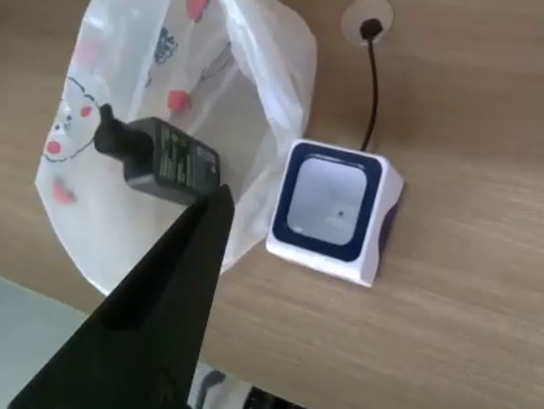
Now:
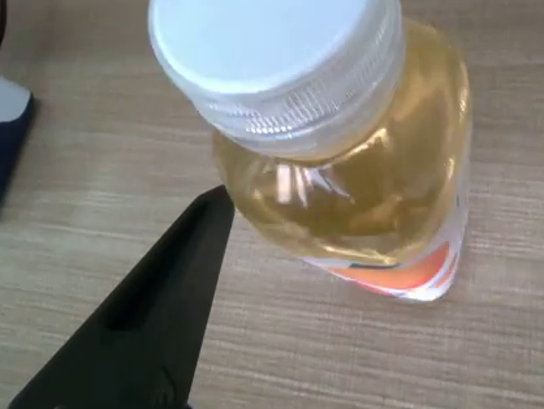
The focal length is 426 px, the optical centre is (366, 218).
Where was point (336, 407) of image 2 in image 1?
out of view
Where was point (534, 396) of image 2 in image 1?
out of view
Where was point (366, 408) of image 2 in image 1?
out of view
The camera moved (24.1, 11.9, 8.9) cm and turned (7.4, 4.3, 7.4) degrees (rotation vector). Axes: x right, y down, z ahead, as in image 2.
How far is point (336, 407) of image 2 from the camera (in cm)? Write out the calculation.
Match in image 1: out of view, so can't triangulate
Depth by eye ≈ 21.2 cm
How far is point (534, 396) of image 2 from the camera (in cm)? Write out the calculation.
Match in image 1: out of view, so can't triangulate
Depth by eye ≈ 19.6 cm
